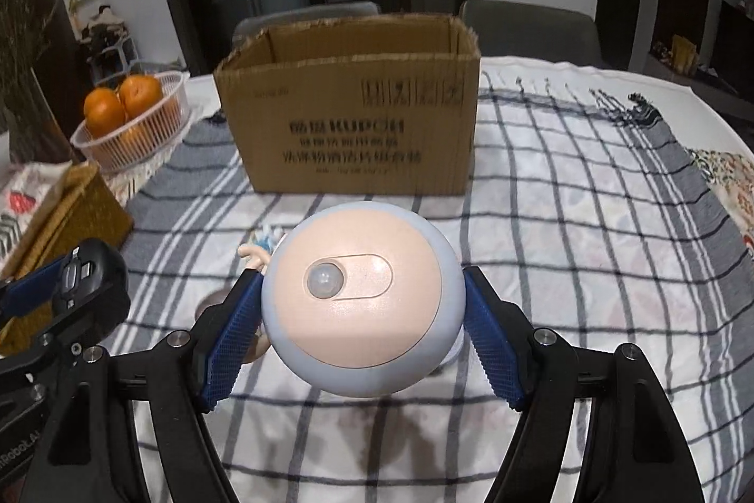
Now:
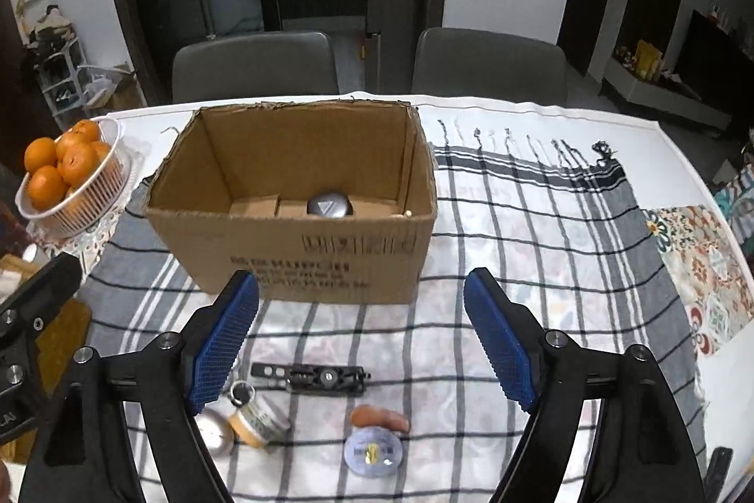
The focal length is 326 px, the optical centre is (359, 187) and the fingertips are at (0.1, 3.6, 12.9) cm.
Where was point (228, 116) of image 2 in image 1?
[292, 33]
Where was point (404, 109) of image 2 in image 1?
[448, 21]
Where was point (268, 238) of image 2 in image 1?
[329, 87]
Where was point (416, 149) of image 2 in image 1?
[460, 37]
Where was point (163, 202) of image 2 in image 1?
[236, 66]
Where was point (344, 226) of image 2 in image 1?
[400, 65]
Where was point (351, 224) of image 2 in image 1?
[406, 62]
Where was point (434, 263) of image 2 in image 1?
[487, 166]
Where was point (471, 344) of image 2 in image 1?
[530, 232]
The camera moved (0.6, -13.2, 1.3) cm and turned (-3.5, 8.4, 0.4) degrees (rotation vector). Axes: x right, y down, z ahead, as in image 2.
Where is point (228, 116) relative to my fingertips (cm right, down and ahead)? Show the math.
Match in image 1: (292, 33)
Lens distortion: too large to triangulate
Estimated depth ~ 31.9 cm
Right of the camera ~ -13.8 cm
Down from the camera ~ -7.4 cm
From the fingertips = (right, down, depth) - fingertips = (-13.8, -7.4, 31.9) - (0.1, 3.6, 12.9) = (-13.9, -11.0, 19.0) cm
Between the fingers? no
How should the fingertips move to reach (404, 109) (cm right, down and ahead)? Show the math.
Match in image 1: (448, 21)
Lens distortion: too large to triangulate
Estimated depth ~ 31.2 cm
Right of the camera ~ 4.4 cm
Down from the camera ~ -7.6 cm
From the fingertips = (right, down, depth) - fingertips = (4.4, -7.6, 31.2) - (0.1, 3.6, 12.9) = (4.3, -11.2, 18.3) cm
Between the fingers? no
